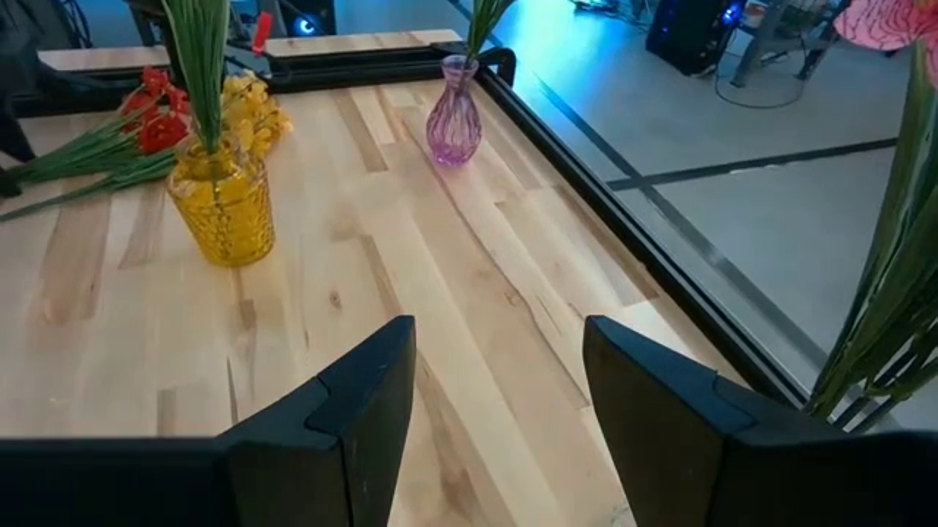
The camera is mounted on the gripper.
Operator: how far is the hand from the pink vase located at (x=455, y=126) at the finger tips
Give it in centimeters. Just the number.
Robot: 42
